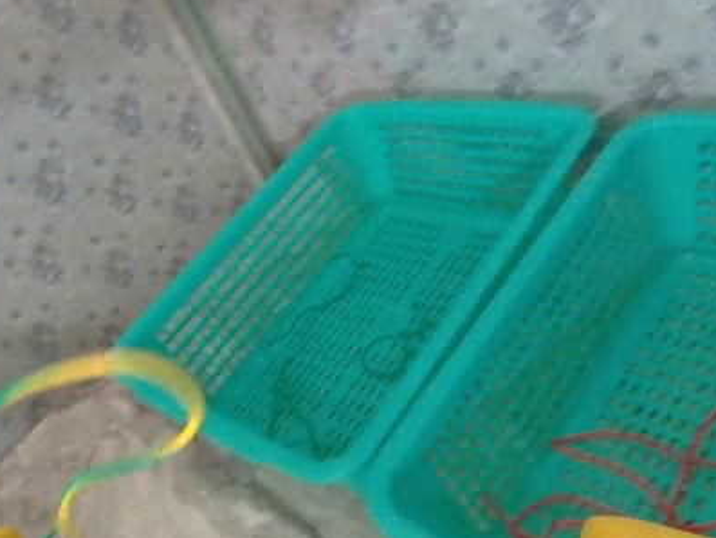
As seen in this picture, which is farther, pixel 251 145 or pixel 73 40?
pixel 251 145

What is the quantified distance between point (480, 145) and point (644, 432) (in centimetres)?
27.1

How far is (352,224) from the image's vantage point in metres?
0.705

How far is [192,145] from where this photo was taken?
0.831m

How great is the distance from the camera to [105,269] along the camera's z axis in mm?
778

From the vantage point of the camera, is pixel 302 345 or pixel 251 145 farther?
pixel 251 145

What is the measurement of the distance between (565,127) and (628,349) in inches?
6.77

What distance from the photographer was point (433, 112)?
62.6cm

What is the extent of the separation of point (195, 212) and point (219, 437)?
464mm

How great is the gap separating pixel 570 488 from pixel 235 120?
596mm

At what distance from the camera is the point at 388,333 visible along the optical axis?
596 millimetres

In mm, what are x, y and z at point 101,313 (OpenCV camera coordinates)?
(-294, 51, 784)

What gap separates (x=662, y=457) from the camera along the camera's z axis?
1.427 feet

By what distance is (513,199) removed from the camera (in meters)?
0.624

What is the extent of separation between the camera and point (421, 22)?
2.027ft

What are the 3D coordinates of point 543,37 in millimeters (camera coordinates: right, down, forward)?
(141, -177, 558)

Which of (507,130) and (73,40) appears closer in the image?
(507,130)
